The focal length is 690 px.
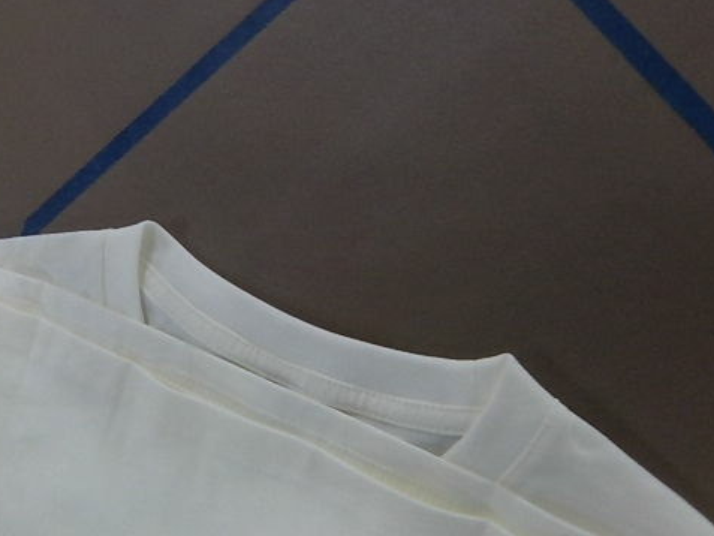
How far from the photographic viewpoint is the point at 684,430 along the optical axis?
25.3 cm

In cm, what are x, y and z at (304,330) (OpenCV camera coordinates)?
(-2.2, 2.6, 28.8)

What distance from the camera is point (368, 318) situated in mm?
283

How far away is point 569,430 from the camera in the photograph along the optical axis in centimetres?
26.0

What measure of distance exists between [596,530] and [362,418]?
3.65 inches

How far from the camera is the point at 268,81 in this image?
0.981 feet

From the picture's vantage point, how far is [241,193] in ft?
0.983

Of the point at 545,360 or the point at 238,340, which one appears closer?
the point at 545,360

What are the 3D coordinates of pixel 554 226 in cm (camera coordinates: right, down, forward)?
(7.5, -1.6, 26.7)

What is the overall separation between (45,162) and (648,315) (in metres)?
0.274

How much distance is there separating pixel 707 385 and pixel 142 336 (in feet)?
0.737

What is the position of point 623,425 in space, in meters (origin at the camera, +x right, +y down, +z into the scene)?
(0.096, 0.057, 0.258)

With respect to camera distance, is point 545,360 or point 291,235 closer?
point 545,360

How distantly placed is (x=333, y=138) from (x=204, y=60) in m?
0.073

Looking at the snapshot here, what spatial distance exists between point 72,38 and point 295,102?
12.4cm

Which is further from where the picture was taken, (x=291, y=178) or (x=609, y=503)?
(x=291, y=178)

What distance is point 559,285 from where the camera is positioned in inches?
10.45

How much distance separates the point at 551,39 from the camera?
0.884 feet

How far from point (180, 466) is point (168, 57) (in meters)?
0.184

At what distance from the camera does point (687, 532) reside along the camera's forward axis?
249 millimetres

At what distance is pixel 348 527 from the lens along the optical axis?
11.00 inches
